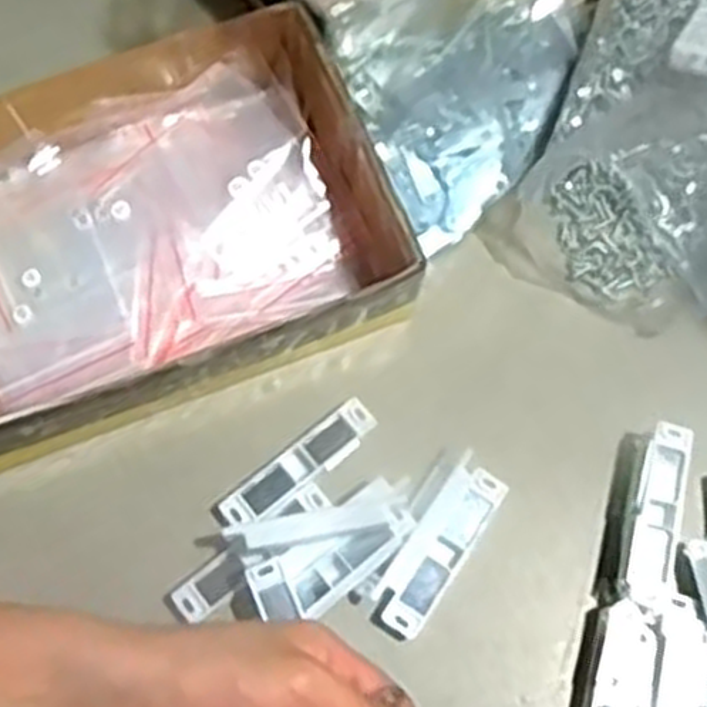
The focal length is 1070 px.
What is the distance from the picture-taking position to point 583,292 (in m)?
0.617

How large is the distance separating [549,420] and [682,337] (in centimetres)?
8.6

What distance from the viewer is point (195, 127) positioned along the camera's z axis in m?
0.610

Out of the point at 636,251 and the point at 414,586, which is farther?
the point at 636,251

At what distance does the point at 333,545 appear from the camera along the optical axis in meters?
0.550

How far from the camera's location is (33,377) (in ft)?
1.828

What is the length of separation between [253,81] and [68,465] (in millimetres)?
246

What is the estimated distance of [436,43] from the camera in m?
0.628

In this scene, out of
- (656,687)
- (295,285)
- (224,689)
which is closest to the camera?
(224,689)

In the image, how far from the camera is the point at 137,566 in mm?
553

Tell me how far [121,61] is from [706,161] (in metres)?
0.325

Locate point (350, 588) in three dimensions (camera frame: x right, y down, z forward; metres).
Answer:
(-0.002, 0.118, 0.540)

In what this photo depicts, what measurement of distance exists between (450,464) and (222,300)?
14.9cm

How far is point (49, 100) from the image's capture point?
56.7 centimetres

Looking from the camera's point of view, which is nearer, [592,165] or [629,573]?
[629,573]

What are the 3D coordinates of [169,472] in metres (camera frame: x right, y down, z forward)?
(-0.099, 0.064, 0.571)

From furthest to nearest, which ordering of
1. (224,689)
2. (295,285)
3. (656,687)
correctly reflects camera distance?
(295,285)
(656,687)
(224,689)

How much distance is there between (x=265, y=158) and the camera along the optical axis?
1.955 ft

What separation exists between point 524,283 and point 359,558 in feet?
0.608

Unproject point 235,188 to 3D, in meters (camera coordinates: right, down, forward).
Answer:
(-0.065, -0.091, 0.589)

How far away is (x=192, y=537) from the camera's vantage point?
0.559 m

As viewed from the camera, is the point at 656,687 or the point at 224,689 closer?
the point at 224,689
